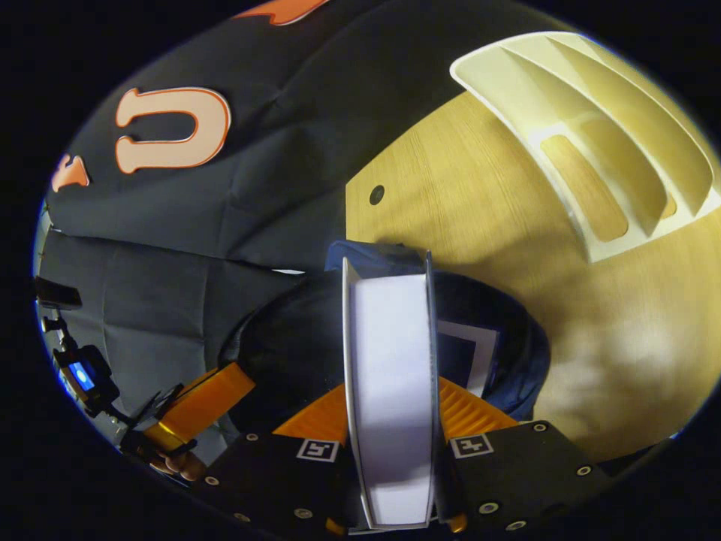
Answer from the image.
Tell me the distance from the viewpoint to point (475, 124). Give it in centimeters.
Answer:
~34.1 centimeters.
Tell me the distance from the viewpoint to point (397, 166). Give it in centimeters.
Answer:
~52.2 centimeters.
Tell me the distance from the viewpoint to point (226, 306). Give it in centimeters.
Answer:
~75.5 centimeters.
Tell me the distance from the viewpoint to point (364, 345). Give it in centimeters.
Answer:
~10.5 centimeters.
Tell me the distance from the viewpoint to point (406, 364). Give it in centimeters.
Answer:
~9.8 centimeters.
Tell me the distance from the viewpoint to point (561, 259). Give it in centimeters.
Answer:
~22.5 centimeters.
